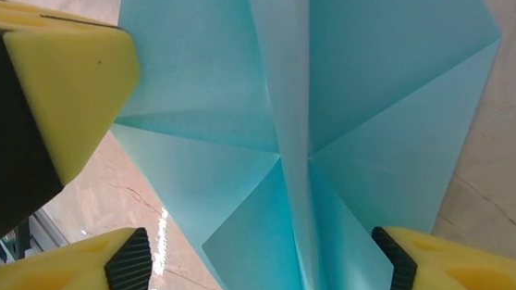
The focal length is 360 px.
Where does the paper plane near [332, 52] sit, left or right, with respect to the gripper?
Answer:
My answer: right.
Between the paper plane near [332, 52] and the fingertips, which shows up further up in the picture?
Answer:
The paper plane near [332, 52] is further up in the picture.
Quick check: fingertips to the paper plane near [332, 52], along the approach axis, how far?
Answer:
3.0 cm.
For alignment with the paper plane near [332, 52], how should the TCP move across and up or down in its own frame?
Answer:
Move 2.0 cm right and 4.2 cm up.
